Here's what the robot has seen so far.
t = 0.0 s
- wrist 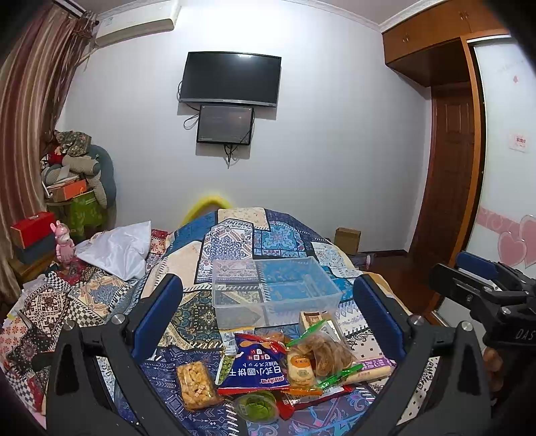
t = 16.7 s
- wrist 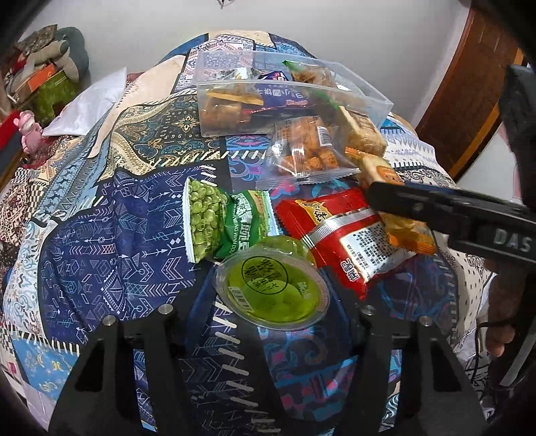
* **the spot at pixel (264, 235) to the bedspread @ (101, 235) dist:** 14.2 centimeters
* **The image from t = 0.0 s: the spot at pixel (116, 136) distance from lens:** 125.8 centimeters
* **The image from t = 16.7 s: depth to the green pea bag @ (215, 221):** 12.1 centimeters
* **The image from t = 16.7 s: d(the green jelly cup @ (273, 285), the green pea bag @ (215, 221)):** 5.1 centimeters
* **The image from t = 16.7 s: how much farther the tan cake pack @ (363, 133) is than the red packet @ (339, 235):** 4.5 centimeters
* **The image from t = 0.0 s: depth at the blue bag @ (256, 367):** 21.4 centimeters
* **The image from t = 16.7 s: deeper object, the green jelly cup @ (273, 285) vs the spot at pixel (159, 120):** the spot at pixel (159, 120)
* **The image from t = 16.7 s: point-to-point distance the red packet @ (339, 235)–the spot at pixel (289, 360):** 8.0 centimeters
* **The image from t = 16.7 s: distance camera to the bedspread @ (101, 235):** 13.4 centimeters
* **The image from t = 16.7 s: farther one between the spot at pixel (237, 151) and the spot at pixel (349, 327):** the spot at pixel (237, 151)
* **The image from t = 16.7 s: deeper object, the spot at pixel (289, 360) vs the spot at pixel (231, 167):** the spot at pixel (231, 167)
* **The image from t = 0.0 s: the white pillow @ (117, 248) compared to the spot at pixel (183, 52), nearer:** the white pillow @ (117, 248)
